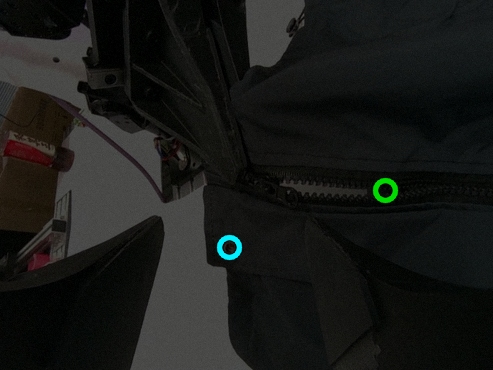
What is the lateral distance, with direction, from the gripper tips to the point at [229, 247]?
0.3 centimetres to the left.

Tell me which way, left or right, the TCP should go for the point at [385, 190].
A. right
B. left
A. right

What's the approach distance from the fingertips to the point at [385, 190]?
1.2 centimetres.

